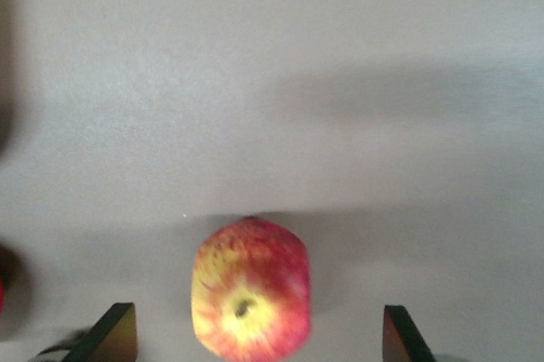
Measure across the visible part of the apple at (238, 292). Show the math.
True span ≈ 5.9 cm
Edges: (191, 292), (310, 292)
Span in the image = 310 − 191 = 119 px
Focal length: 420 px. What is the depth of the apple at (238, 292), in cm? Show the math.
Depth = focal length × true span ÷ span in the image = 420 × 5.9 ÷ 119 = 20.8 cm
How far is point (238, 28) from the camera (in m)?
0.240
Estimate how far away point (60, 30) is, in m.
0.243
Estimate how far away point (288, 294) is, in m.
0.202
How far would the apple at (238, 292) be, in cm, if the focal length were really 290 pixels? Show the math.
Depth = focal length × true span ÷ span in the image = 290 × 5.9 ÷ 119 = 14.4 cm
